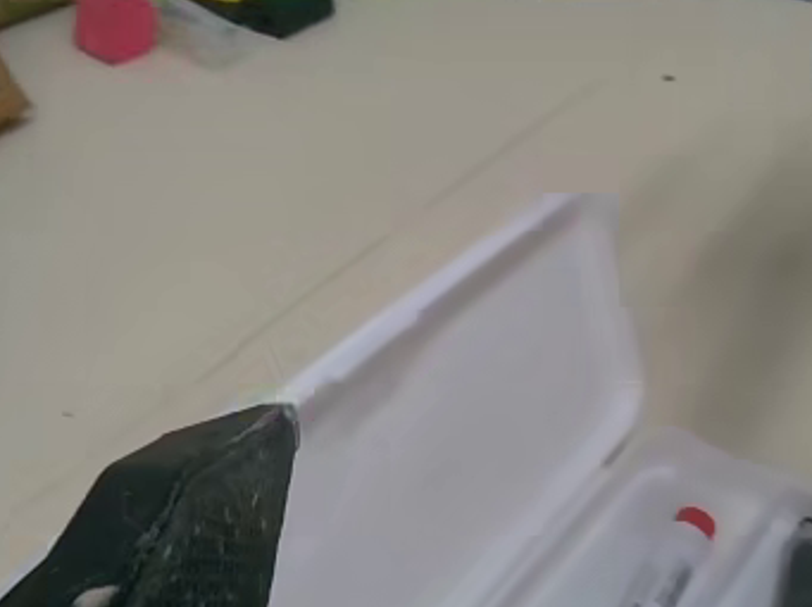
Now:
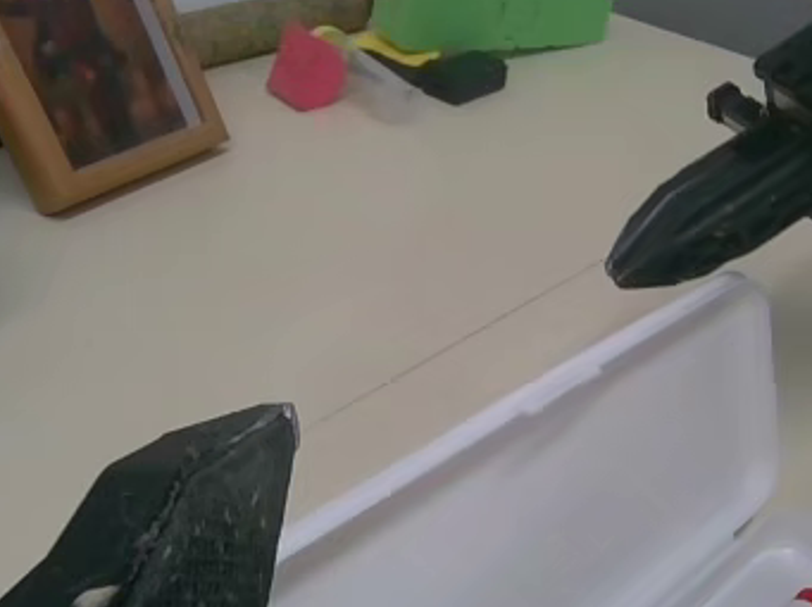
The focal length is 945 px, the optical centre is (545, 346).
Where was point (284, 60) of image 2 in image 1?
[85, 11]
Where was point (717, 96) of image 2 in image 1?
moved
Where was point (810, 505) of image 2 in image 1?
[683, 419]
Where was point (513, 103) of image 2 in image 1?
[344, 30]
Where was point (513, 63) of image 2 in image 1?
out of view
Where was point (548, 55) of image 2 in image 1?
out of view
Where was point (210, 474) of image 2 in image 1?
on the gripper
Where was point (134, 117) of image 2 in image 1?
out of view
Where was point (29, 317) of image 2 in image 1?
out of view
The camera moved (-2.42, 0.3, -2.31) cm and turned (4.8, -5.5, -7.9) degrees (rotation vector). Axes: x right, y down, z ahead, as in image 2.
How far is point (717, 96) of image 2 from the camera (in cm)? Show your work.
Match in image 1: it moved, so can't triangulate
Estimated depth ≈ 32.0 cm
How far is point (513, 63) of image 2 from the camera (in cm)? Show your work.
Match in image 1: out of view, so can't triangulate
Estimated depth ≈ 76.8 cm
